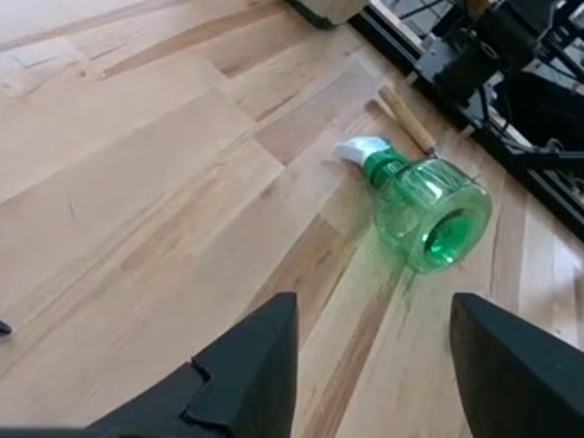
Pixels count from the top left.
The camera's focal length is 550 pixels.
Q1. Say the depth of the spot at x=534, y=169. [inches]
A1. It's 30.5 inches away.

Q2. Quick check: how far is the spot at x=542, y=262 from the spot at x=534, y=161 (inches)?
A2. It's about 6.9 inches.

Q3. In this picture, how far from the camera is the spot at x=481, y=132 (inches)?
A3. It's 30.1 inches away.

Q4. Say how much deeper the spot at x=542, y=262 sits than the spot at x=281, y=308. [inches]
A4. About 21.9 inches further away.

